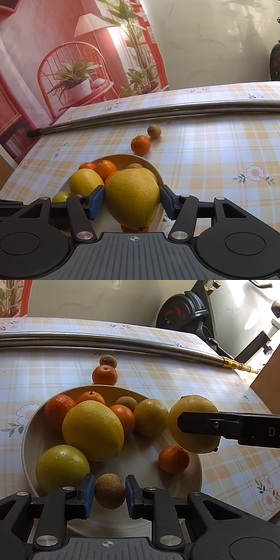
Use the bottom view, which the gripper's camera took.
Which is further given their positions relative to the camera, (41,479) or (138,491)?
(41,479)

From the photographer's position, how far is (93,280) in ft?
3.87

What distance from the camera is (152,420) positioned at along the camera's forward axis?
24.6cm

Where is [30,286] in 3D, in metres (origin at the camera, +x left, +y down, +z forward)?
(0.592, -0.790, 0.910)

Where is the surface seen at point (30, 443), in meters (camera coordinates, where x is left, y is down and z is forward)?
(0.106, 0.022, 0.184)

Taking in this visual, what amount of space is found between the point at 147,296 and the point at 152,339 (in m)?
1.18

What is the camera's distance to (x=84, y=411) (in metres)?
0.19

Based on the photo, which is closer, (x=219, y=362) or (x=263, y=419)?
(x=263, y=419)

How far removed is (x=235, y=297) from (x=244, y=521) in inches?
61.30

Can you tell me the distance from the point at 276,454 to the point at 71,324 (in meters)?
0.54

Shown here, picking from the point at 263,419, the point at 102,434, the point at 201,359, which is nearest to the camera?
the point at 263,419

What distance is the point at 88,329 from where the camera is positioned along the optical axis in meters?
0.45

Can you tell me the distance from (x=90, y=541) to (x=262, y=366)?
88.9 centimetres

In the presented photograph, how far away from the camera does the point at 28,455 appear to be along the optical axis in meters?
0.17

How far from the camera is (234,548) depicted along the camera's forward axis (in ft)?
0.18

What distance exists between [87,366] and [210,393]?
25.2 centimetres

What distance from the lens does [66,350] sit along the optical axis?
35.3 centimetres

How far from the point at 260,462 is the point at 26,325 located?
559 mm

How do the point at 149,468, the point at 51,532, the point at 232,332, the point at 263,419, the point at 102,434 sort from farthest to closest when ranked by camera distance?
the point at 232,332 → the point at 149,468 → the point at 102,434 → the point at 263,419 → the point at 51,532

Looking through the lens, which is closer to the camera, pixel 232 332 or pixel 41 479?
pixel 41 479

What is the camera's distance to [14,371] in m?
0.27

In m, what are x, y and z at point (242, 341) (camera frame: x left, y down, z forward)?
(-0.688, -0.511, 1.193)

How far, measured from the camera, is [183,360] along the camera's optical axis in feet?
1.59
